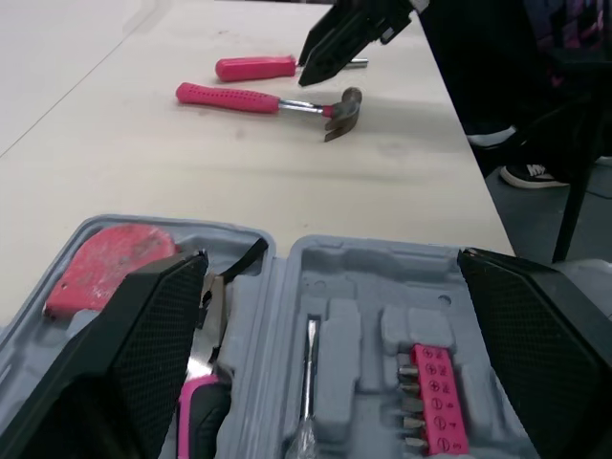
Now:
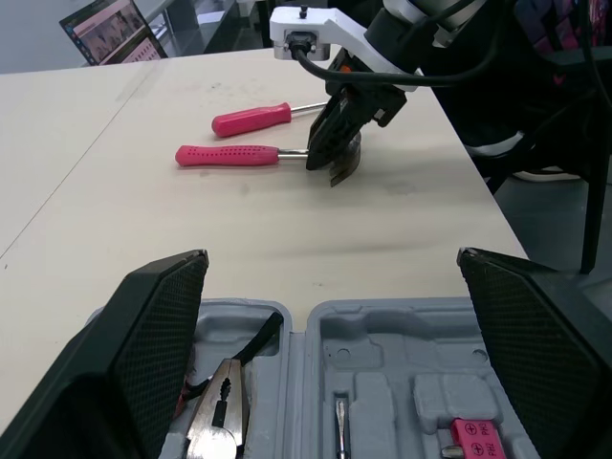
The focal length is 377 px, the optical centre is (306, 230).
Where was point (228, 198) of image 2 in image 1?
[224, 138]
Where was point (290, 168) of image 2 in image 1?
[288, 119]
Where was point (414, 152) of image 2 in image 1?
[410, 119]
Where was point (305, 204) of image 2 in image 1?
[299, 152]
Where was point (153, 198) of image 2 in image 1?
[150, 129]
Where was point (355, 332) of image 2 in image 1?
[334, 266]
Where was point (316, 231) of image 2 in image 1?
[307, 178]
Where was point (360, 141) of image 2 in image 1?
[360, 102]
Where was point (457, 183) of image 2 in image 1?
[447, 152]
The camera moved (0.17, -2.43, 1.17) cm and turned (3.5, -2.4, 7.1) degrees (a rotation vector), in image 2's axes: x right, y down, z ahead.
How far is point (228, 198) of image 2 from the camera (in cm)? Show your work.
In image 1: (224, 138)
Lens distortion: small
Corrected for the turn = (224, 138) rotated by (-3.5, 2.4, -7.1) degrees = (232, 172)
Disparity in y = 172 − 198 = -26 px
Pixels from centre = 172 − 230 = -58 px
Depth = (focal length × move down − pixels from centre × move ahead) / disparity = (377 × (-2.43) − (-58) × 1.17) / (-26) = (-916.11 − (-67.86)) / (-26) = -848.25 / (-26) = 32.6 cm
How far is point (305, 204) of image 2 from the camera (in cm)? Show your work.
In image 1: (299, 152)
Lens distortion: small
Corrected for the turn = (299, 152) rotated by (-3.5, 2.4, -7.1) degrees = (307, 176)
Disparity in y = 176 − 204 = -28 px
Pixels from centre = 176 − 230 = -54 px
Depth = (focal length × move down − pixels from centre × move ahead) / disparity = (377 × (-2.43) − (-54) × 1.17) / (-28) = (-916.11 − (-63.18)) / (-28) = -852.93 / (-28) = 30.5 cm
